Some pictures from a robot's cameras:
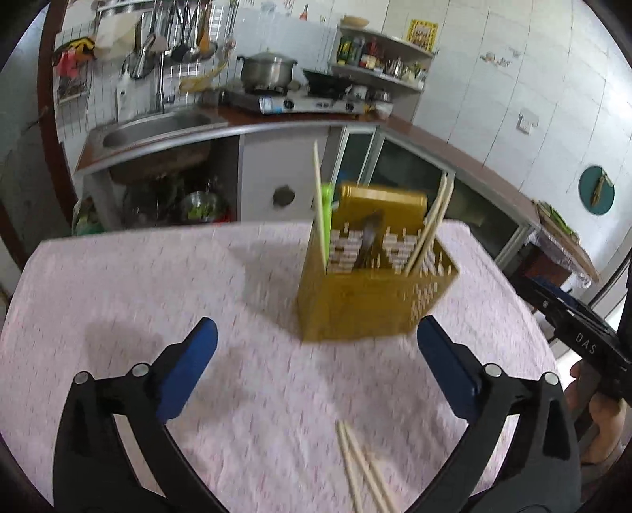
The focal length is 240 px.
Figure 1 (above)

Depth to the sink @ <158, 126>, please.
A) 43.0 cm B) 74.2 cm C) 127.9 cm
B)
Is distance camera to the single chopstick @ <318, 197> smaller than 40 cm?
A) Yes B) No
A)
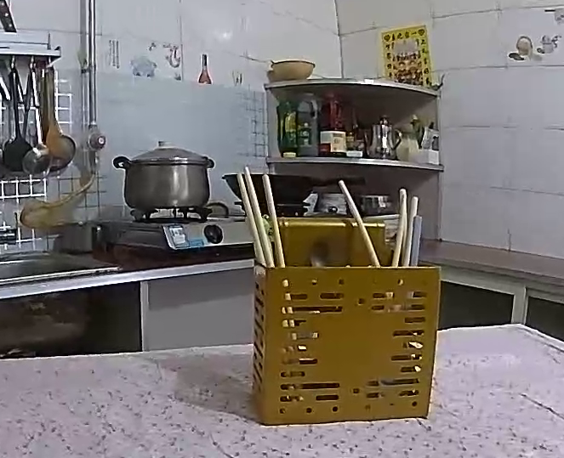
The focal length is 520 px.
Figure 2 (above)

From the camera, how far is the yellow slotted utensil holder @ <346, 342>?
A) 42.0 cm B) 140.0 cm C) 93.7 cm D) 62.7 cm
A)
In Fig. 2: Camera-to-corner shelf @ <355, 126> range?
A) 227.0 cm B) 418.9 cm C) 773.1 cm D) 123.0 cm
A)
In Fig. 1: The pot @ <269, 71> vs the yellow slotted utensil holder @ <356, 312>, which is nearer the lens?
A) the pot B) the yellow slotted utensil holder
B)
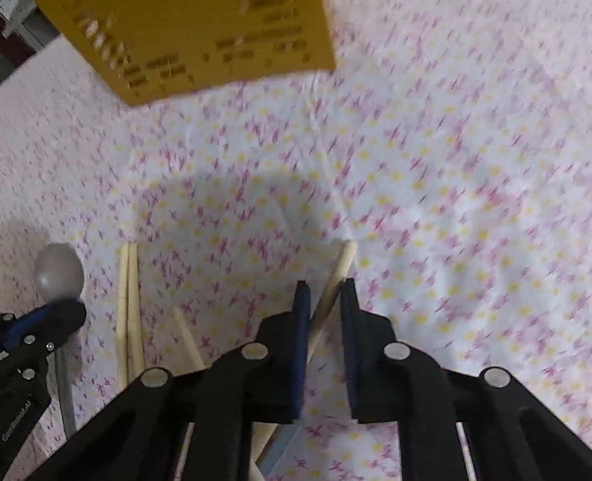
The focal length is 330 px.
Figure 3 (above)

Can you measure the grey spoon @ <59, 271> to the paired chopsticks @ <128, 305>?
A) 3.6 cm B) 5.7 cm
B)
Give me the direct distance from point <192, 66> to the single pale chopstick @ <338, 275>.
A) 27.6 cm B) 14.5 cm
B)
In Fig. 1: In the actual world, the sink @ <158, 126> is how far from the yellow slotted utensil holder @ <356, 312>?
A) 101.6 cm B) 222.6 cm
A)
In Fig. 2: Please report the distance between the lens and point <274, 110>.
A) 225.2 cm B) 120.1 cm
A)
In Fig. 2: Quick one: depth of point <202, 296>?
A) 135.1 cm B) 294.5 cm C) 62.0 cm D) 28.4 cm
A)
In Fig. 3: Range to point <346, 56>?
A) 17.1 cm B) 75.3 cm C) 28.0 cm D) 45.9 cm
A)
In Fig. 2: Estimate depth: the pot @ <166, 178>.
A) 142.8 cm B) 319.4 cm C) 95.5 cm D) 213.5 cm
A)
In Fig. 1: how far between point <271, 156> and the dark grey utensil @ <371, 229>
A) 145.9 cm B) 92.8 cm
B)
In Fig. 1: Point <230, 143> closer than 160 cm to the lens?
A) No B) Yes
B)
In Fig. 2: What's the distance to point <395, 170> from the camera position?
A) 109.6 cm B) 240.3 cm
B)
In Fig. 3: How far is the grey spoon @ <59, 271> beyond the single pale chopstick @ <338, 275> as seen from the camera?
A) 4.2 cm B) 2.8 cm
B)
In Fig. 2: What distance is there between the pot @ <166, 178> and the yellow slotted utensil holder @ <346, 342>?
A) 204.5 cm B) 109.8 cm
B)
